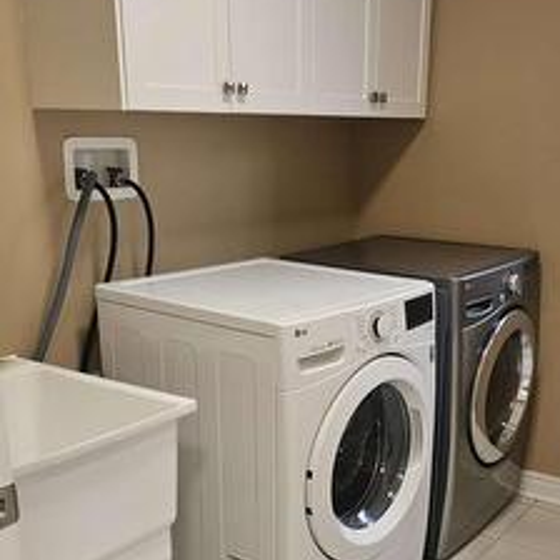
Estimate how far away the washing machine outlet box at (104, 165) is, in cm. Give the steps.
Opposite edges: (63, 168), (138, 168)
Actual size ≈ 19.2 cm
Size in the image = 138 - 63 = 75 px
Focal length ≈ 800 px
Depth = focal length × actual size / size in the image = 800 × 19.2 / 75 = 204.8 cm
